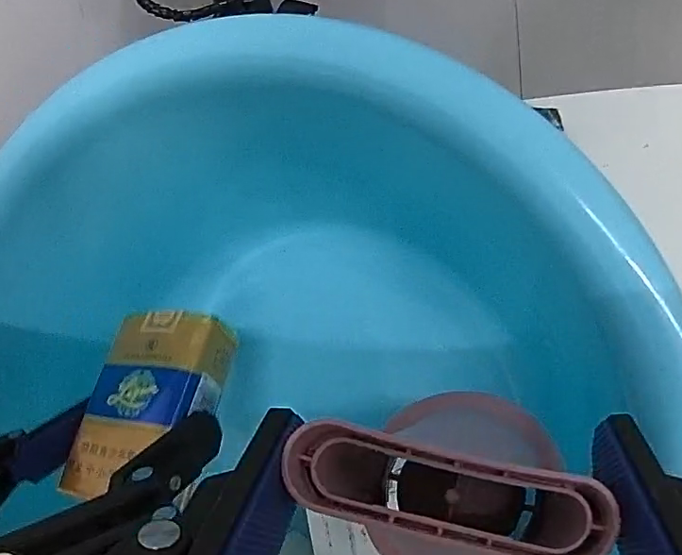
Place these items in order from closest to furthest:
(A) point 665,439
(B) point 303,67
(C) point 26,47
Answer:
1. (A) point 665,439
2. (B) point 303,67
3. (C) point 26,47

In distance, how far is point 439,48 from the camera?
1233 mm

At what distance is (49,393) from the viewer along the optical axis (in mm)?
251

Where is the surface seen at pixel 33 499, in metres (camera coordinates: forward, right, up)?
(0.235, -0.151, -0.103)

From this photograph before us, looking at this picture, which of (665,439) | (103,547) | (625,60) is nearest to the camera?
(665,439)

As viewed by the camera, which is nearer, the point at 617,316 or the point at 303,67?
the point at 617,316

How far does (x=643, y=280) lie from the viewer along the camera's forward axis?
0.379ft

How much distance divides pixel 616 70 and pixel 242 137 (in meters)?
1.118

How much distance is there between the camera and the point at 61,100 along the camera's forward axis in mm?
187

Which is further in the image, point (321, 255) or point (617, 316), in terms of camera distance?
point (321, 255)

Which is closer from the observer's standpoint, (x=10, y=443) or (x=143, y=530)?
(x=143, y=530)

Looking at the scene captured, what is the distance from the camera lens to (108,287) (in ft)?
0.840

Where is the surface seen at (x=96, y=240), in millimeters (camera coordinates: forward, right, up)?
(236, -107, 16)

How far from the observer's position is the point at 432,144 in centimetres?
14.8

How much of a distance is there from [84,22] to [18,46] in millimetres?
194

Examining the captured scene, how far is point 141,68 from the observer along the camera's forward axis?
0.175m

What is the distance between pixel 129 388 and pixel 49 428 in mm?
39

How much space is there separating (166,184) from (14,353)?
107mm

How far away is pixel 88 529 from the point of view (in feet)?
0.474

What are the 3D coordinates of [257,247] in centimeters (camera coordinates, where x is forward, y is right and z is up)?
(26.9, -3.9, 1.4)

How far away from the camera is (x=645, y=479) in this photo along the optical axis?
81 mm

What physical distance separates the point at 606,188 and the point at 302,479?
0.090 metres

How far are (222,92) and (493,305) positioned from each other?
127mm
